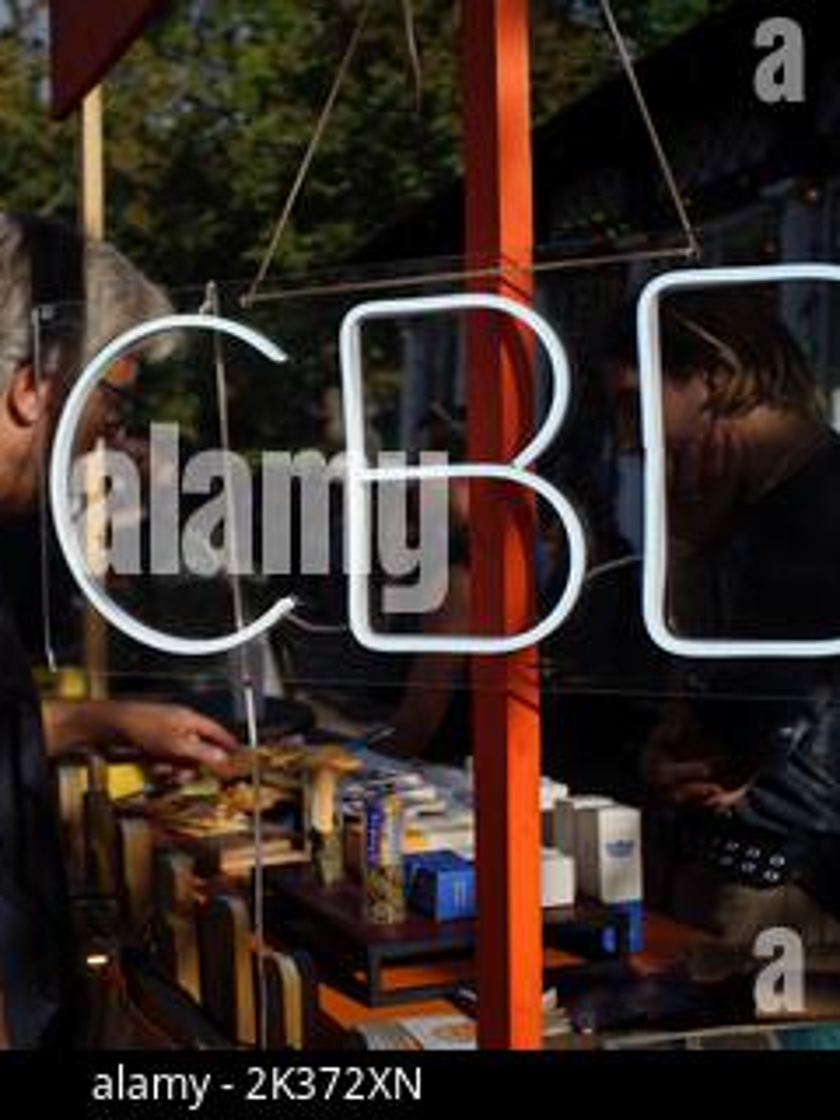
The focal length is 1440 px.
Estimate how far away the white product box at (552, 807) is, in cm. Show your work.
Endpoints: (555, 779), (553, 847)
Actual span ≈ 11.7 cm
Span in the image = √((555 - 553)² + (847 - 779)²) = 68 px
Distance from the camera = focal length · actual span / span in the image = 1440 · 11.7 / 68 = 247.8 cm
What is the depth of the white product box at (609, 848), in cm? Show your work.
Endpoints: (606, 804), (612, 905)
Actual span ≈ 15.9 cm
Span in the image = √((612 - 606)² + (905 - 804)²) = 101 px
Distance from the camera = focal length · actual span / span in the image = 1440 · 15.9 / 101 = 226.7 cm
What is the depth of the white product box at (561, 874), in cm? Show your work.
Endpoints: (557, 848), (556, 909)
Actual span ≈ 9.3 cm
Span in the image = √((557 - 556)² + (909 - 848)²) = 61 px
Distance from the camera = focal length · actual span / span in the image = 1440 · 9.3 / 61 = 219.5 cm
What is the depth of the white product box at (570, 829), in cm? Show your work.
Endpoints: (548, 807), (612, 807)
Actual span ≈ 10.4 cm
Span in the image = 612 - 548 = 64 px
Distance from the camera = focal length · actual span / span in the image = 1440 · 10.4 / 64 = 234.0 cm
